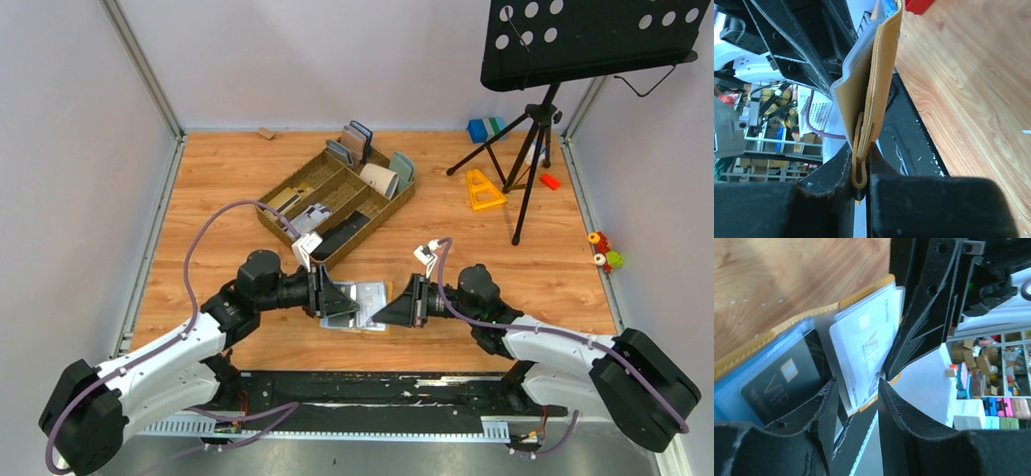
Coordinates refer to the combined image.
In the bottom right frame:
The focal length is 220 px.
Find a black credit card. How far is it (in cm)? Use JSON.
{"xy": [780, 382], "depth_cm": 12.0}
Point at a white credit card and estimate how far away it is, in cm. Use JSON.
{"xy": [864, 344], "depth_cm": 15.7}
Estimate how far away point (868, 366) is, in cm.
17.1
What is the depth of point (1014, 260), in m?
0.22
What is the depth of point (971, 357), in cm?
372.5
